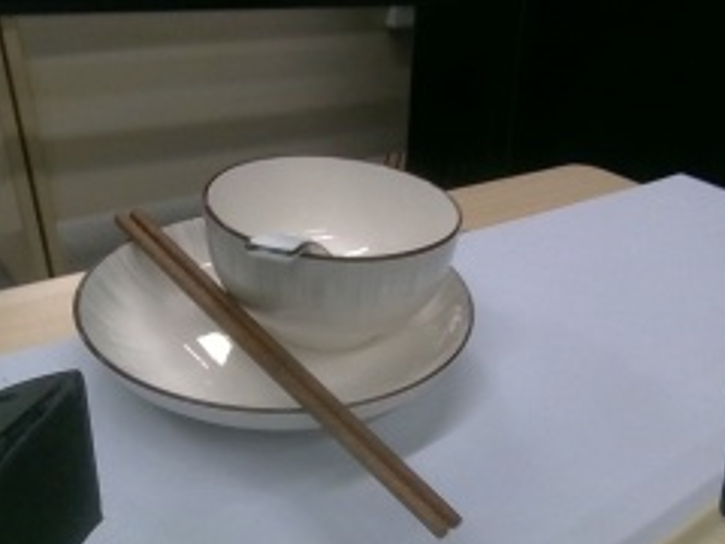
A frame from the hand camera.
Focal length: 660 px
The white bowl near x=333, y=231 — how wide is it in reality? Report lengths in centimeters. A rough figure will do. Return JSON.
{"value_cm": 10}
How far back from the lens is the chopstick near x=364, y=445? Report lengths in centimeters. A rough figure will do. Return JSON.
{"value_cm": 22}
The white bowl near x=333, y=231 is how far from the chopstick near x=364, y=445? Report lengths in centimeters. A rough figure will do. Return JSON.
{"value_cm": 15}
